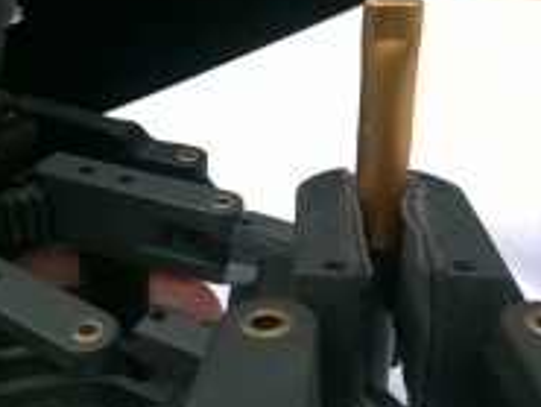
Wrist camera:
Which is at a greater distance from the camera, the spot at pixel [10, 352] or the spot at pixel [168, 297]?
spot at pixel [168, 297]
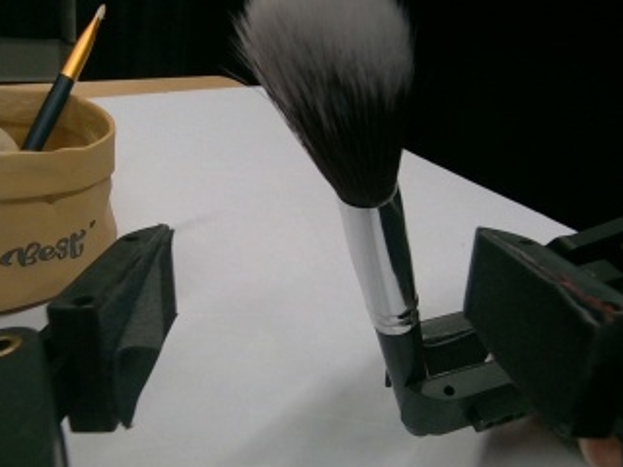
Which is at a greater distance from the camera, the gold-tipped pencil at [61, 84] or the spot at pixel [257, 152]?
spot at pixel [257, 152]
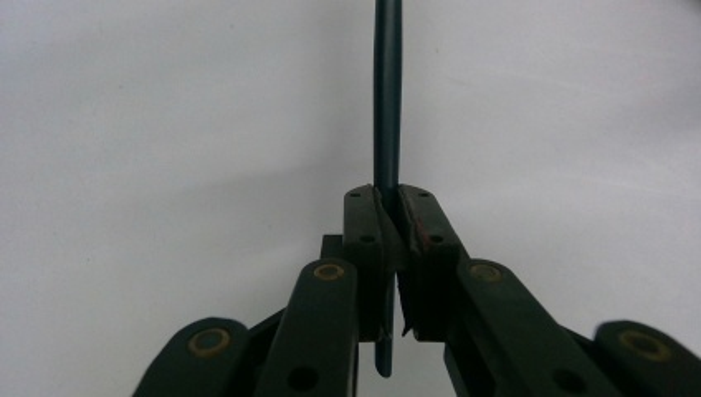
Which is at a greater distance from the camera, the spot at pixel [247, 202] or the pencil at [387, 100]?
spot at pixel [247, 202]
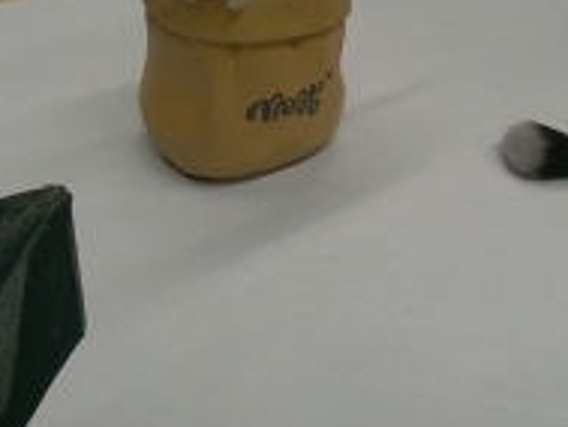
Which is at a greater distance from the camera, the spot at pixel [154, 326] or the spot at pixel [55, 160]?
spot at pixel [55, 160]
